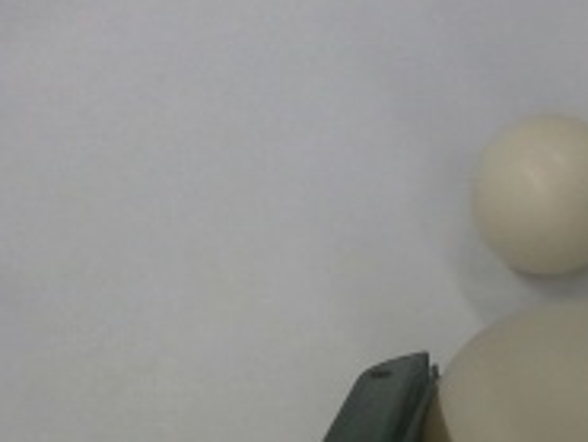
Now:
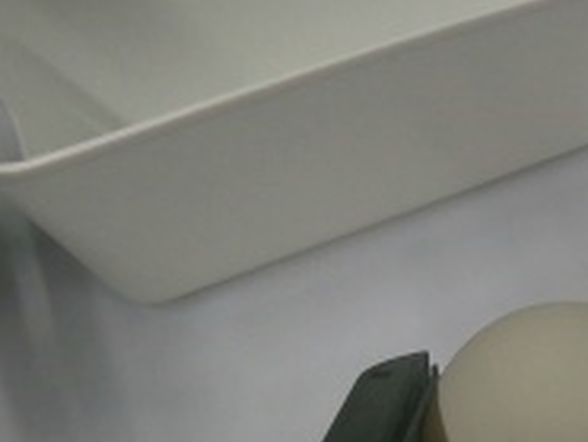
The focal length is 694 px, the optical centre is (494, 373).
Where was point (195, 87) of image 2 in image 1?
out of view
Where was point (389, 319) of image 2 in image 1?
out of view
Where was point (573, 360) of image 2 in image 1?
moved
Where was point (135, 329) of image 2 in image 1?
out of view
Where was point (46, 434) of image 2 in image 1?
out of view
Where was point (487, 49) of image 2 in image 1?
out of view
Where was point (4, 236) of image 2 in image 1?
out of view
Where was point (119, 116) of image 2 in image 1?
out of view
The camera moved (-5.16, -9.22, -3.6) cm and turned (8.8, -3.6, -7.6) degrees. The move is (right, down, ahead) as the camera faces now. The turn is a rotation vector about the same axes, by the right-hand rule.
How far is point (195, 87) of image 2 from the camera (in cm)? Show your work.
Match in image 1: out of view, so can't triangulate
Depth by eye ≈ 29.2 cm
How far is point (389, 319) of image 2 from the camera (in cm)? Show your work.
Match in image 1: out of view, so can't triangulate
Depth by eye ≈ 27.5 cm
